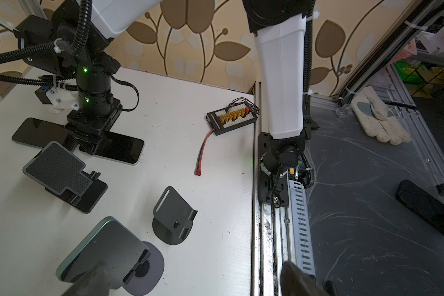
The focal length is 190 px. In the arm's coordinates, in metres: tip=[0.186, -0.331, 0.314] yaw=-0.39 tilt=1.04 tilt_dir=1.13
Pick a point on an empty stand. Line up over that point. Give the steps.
Empty stand: at (175, 216)
Spot straight below the gripper: (183, 285)
Offset right in the picture ≈ -0.019 m
Offset up in the picture ≈ 0.098 m
Picture right, in the arm's axes = (cos(yaw), sin(yaw)) = (cos(-0.39), sin(-0.39)) = (0.925, -0.380)
Picture up, in the arm's axes = (-sin(yaw), cos(yaw)) = (0.380, 0.925)
Move = offset right × picture right + offset up × picture up = -0.019 × (0.925, -0.380) + 0.098 × (0.380, 0.925) = (0.020, 0.098) m
Target = tip + move = (0.186, -0.331) + (0.020, 0.098) = (0.206, -0.233) m
Length of the move = √(0.020² + 0.098²) = 0.100 m
Lined up before moving (within 0.02 m)? 0.100 ≥ 0.02, so no
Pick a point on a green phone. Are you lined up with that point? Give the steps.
Green phone: at (103, 251)
Spot straight below the gripper: (183, 285)
Offset right in the picture ≈ -0.098 m
Offset up in the picture ≈ 0.029 m
Picture right, in the arm's axes = (cos(yaw), sin(yaw)) = (cos(-0.39), sin(-0.39)) = (0.925, -0.380)
Picture up, in the arm's axes = (-sin(yaw), cos(yaw)) = (0.380, 0.925)
Move = offset right × picture right + offset up × picture up = -0.098 × (0.925, -0.380) + 0.029 × (0.380, 0.925) = (-0.080, 0.064) m
Target = tip + move = (0.186, -0.331) + (-0.080, 0.064) = (0.106, -0.267) m
Length of the move = √((-0.080)² + 0.064²) = 0.102 m
Lined up (within 0.02 m)? 0.102 ≥ 0.02, so no
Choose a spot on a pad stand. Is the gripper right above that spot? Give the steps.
Pad stand: at (56, 170)
Spot straight below the gripper: (183, 285)
Offset right in the picture ≈ -0.229 m
Offset up in the picture ≈ 0.160 m
Picture right, in the arm's axes = (cos(yaw), sin(yaw)) = (cos(-0.39), sin(-0.39)) = (0.925, -0.380)
Picture up, in the arm's axes = (-sin(yaw), cos(yaw)) = (0.380, 0.925)
Move = offset right × picture right + offset up × picture up = -0.229 × (0.925, -0.380) + 0.160 × (0.380, 0.925) = (-0.151, 0.235) m
Target = tip + move = (0.186, -0.331) + (-0.151, 0.235) = (0.035, -0.096) m
Length of the move = √((-0.151)² + 0.235²) = 0.279 m
Lined up (within 0.02 m)? 0.279 ≥ 0.02, so no
